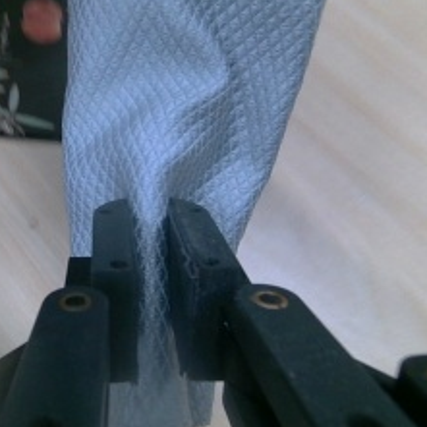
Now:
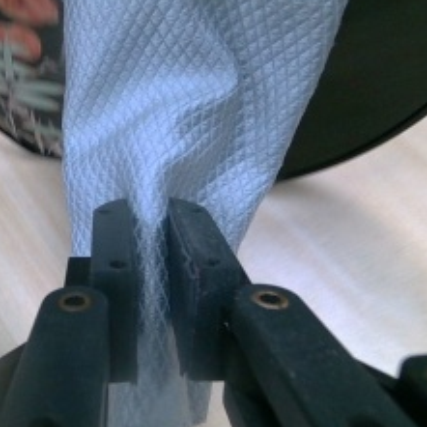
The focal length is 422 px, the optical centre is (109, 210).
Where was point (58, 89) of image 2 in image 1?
[3, 74]
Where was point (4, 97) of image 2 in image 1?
out of view
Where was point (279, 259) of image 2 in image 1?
hidden
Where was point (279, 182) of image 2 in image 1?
hidden
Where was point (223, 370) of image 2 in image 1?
on the gripper
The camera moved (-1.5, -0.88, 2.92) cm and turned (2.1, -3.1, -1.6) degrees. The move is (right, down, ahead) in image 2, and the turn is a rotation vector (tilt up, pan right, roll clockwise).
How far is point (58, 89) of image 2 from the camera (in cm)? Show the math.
In image 1: (3, 74)
Lens distortion: small
With the camera's turn undone = (3, 74) rotated by (-2.1, 3.1, 1.6) degrees = (32, 90)
Disparity in x = 32 - 58 = -26 px
Pixels from centre = 32 - 109 = -77 px
Depth = (focal length × move right - pixels from centre × move ahead) / disparity = (422 × (-1.5) - (-77) × 2.92) / (-26) = (-633 - (-224.84)) / (-26) = -408.16 / (-26) = 15.7 cm
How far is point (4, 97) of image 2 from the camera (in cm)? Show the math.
In image 1: out of view, so can't triangulate
Estimated depth ≈ 16.4 cm
